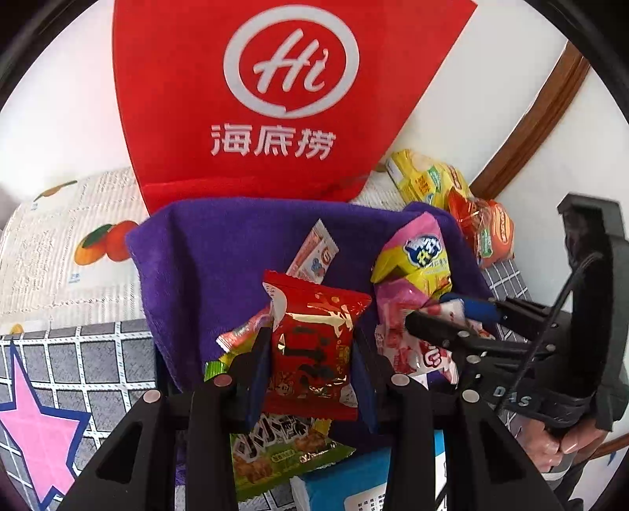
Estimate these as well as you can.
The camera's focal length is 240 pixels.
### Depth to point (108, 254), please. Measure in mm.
approx. 168 mm

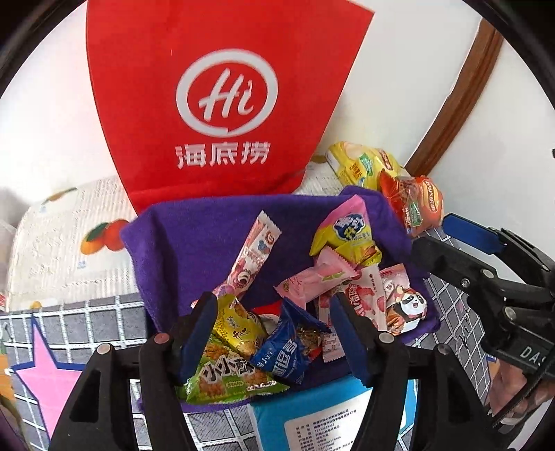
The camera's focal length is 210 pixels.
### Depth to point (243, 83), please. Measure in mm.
approx. 134 mm

